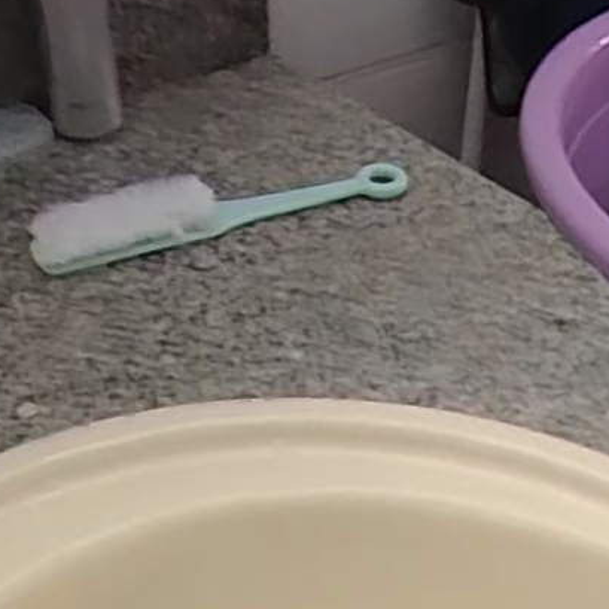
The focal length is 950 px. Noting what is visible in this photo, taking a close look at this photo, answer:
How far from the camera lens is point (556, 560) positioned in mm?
356

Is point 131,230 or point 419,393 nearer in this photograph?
point 419,393

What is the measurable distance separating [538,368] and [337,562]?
0.130m

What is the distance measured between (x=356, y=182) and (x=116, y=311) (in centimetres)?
16.0

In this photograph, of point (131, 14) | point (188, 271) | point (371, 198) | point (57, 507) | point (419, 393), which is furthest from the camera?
point (131, 14)

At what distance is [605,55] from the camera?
646 mm

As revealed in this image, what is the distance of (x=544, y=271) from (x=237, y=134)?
217 millimetres

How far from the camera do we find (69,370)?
426mm

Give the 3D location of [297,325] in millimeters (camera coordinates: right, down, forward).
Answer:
(-4, 10, 451)

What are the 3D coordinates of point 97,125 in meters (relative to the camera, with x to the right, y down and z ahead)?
(-0.127, -0.109, 0.573)

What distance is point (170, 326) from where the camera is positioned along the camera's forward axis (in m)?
0.448

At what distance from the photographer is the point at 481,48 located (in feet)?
2.388

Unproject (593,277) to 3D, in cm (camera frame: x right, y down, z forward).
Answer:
(14.6, -1.4, 48.1)

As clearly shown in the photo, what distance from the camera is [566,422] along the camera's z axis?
0.401m

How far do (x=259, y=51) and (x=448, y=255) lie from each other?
0.869ft

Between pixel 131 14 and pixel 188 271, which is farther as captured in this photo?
pixel 131 14

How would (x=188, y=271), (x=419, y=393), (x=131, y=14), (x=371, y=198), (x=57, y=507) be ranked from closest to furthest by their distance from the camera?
(x=57, y=507)
(x=419, y=393)
(x=188, y=271)
(x=371, y=198)
(x=131, y=14)

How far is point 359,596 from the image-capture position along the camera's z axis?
372 millimetres

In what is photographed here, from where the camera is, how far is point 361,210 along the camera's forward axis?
52.4 centimetres

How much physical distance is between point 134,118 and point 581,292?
299 mm

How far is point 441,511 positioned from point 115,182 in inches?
11.37

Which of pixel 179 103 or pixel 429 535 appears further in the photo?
pixel 179 103

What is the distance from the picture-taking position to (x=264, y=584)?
0.367m
